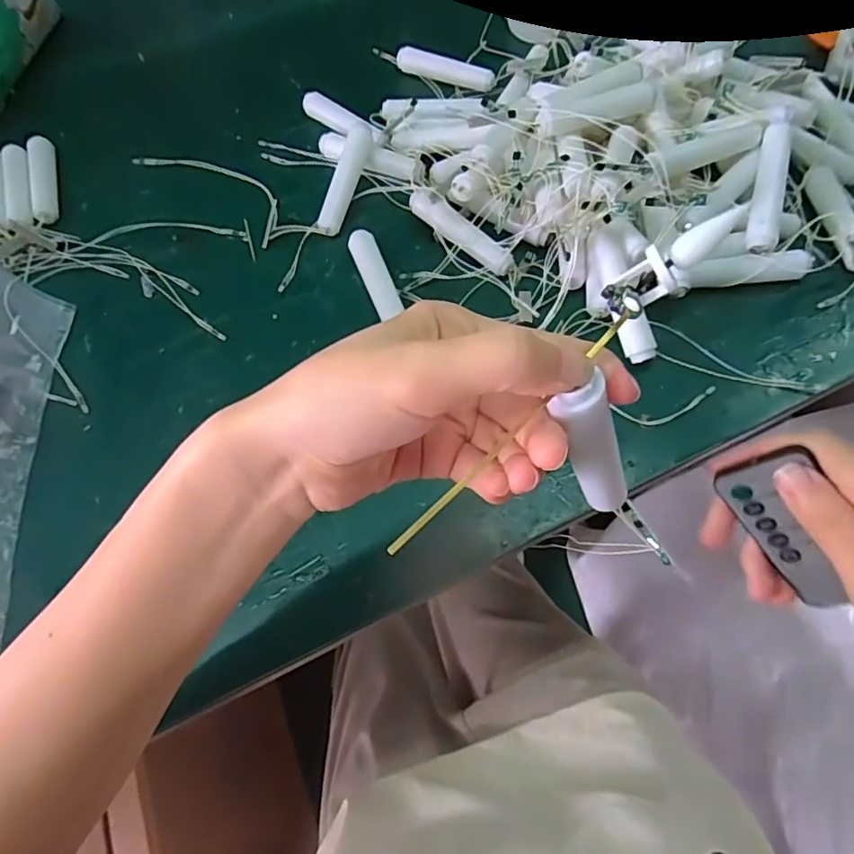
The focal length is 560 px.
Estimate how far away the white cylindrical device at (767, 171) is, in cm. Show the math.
Edges: (780, 106), (760, 253)
True size ≈ 9.9 cm
Apparent size = √((780 - 760)² + (253 - 106)²) = 148 px
Distance = focal length · true size / apparent size = 560 · 9.9 / 148 = 37.5 cm
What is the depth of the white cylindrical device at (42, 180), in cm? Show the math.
Edges: (39, 135), (47, 225)
True size ≈ 7.4 cm
Apparent size = √((47 - 39)² + (225 - 135)²) = 90 px
Distance = focal length · true size / apparent size = 560 · 7.4 / 90 = 46.0 cm
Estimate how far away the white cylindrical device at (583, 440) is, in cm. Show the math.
Edges: (594, 368), (622, 506)
True size ≈ 5.1 cm
Apparent size = √((622 - 594)² + (506 - 368)²) = 141 px
Distance = focal length · true size / apparent size = 560 · 5.1 / 141 = 20.3 cm
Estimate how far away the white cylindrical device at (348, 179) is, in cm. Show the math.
Edges: (365, 123), (326, 235)
True size ≈ 9.1 cm
Apparent size = √((365 - 326)² + (235 - 123)²) = 119 px
Distance = focal length · true size / apparent size = 560 · 9.1 / 119 = 42.8 cm
